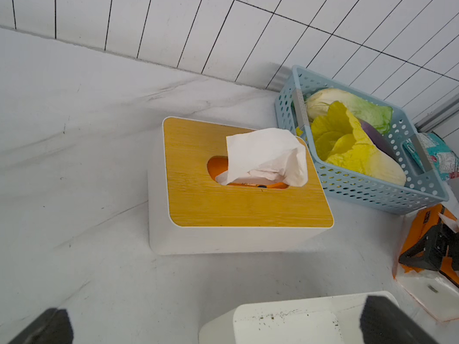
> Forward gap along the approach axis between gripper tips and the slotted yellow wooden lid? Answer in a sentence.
That'd be 18.3 centimetres.
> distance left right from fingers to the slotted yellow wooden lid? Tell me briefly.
Roughly 0.7 centimetres right.
